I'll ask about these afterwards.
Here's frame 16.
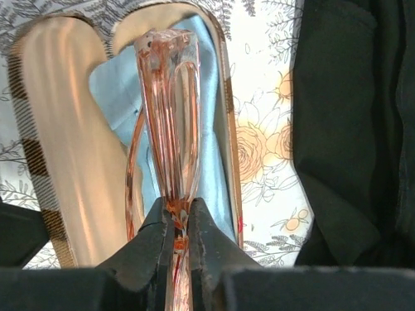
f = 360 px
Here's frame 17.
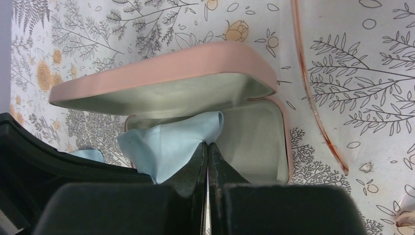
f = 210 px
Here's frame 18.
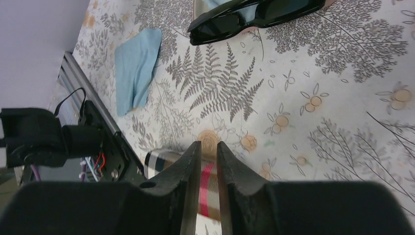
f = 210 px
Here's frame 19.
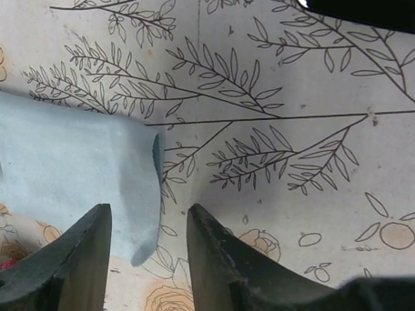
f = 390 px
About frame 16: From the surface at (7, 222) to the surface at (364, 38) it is 8.7 inches.
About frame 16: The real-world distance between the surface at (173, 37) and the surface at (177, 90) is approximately 0.7 inches.
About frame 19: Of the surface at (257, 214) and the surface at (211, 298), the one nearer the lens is the surface at (211, 298).
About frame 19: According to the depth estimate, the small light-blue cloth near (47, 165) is 6.9 inches from the camera.
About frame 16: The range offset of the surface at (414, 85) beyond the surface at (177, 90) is 4.8 inches.
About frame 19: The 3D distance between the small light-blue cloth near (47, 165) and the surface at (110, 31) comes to 2.8 inches.
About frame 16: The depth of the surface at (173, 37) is 4.5 inches.
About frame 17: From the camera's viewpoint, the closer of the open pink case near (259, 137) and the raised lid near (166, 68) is the raised lid.
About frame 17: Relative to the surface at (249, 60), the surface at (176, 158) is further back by 4.0 inches.
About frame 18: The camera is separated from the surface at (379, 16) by 6.8 inches.
